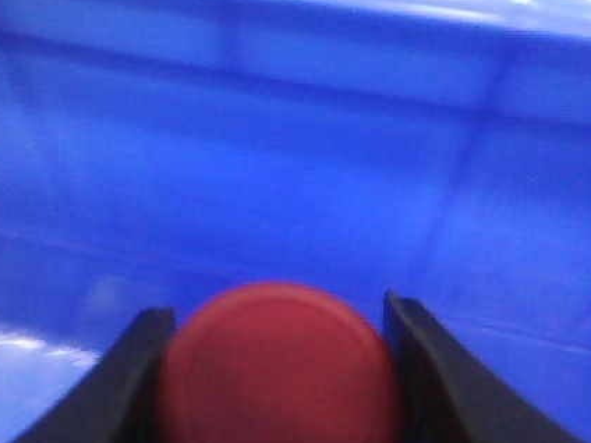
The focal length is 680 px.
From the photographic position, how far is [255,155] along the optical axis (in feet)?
0.728

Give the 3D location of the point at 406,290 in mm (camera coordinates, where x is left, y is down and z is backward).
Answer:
(-43, 27, -274)

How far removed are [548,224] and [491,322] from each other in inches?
2.81

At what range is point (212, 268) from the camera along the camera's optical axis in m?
0.292

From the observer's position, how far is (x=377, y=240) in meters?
0.249

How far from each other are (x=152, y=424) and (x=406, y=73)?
11.9cm

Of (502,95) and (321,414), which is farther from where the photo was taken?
(502,95)

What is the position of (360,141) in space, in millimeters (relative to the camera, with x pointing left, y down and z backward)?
(-20, -24, -207)

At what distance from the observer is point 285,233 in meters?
0.257

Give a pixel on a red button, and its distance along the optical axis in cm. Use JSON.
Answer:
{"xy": [280, 400], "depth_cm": 10.1}

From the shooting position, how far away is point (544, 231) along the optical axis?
22.6 cm

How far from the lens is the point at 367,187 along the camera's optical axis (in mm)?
224

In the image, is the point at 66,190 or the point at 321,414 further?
the point at 66,190

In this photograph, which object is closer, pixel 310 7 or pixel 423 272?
pixel 310 7

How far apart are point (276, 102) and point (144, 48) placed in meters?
0.041

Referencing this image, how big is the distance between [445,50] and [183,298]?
165mm

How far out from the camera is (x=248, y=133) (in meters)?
0.213

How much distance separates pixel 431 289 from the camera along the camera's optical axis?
26.9 cm
